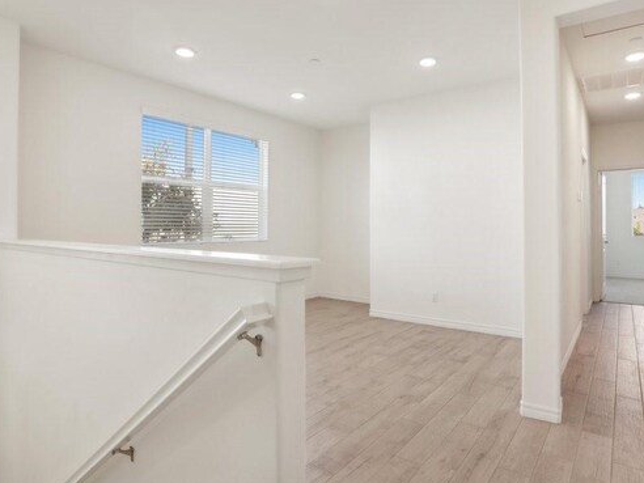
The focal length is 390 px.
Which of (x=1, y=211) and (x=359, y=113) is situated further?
(x=359, y=113)

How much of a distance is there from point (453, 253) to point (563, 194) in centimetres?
174

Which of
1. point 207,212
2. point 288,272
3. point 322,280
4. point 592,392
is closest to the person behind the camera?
point 288,272

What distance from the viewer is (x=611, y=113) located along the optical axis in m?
5.38

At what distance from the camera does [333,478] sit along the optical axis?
2.03 m

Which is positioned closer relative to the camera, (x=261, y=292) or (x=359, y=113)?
(x=261, y=292)

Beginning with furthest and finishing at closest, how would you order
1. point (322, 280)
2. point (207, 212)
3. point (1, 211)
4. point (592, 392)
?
point (322, 280)
point (207, 212)
point (1, 211)
point (592, 392)

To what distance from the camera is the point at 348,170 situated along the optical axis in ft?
21.6

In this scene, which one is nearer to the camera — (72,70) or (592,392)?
(592,392)

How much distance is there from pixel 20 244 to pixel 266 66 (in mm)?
2652

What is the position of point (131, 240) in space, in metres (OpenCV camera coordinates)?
(-2.05, -0.02, 4.48)

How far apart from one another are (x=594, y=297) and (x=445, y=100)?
4.17m

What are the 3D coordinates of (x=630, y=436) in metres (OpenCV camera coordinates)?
(1.82, 1.15, 2.17)

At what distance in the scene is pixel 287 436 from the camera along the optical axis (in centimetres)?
141

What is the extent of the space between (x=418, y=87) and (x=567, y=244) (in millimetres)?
2509

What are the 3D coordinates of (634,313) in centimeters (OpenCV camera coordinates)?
(444, 102, 517)

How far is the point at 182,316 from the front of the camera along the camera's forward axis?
70.7 inches

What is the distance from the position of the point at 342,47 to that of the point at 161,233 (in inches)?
117

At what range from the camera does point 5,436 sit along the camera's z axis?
11.1ft

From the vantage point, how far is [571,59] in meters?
3.59

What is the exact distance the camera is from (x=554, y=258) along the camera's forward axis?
92.7 inches

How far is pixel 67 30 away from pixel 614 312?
718cm

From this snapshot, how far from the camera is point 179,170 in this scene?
499 cm
